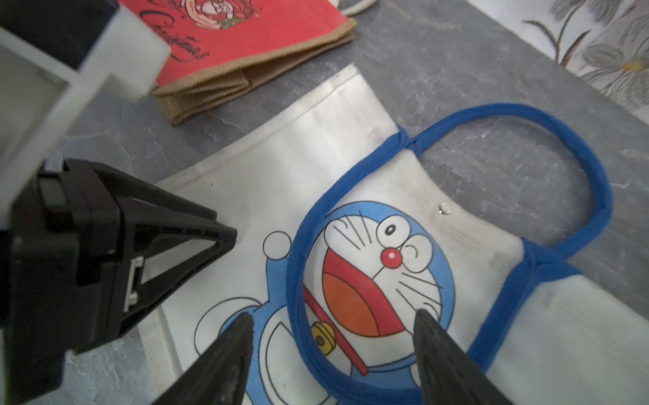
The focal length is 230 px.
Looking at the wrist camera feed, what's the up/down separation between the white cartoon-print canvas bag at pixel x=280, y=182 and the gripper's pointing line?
up 0.005 m
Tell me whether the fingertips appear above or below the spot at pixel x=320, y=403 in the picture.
above
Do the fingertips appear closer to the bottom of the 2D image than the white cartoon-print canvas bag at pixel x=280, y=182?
yes
